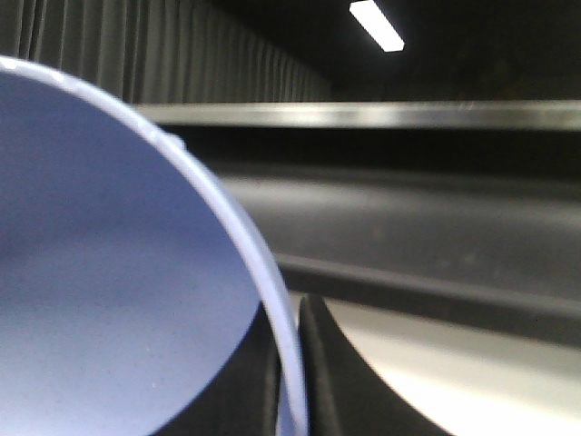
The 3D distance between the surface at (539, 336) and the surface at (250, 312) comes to 21 cm.
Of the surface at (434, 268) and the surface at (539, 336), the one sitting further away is the surface at (434, 268).
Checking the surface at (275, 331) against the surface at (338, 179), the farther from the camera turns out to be the surface at (338, 179).
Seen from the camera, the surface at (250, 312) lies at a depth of 14 cm.
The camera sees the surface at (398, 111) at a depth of 31 cm.
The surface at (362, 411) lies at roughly 7 cm from the camera.
